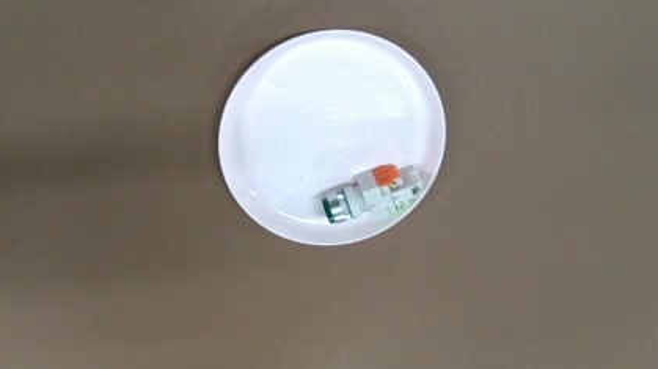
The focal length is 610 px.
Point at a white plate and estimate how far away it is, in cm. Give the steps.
Pixel: (335, 104)
Endpoints: (219, 137), (445, 137)
Span in the image = 445 - 219 = 226 px
Real span ≈ 18.5 cm
Distance = focal length * real span / span in the image = 610 * 18.5 / 226 = 49.9 cm
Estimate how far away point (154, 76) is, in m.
0.486
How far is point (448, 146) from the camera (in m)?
0.513
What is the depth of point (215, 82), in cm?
48.8
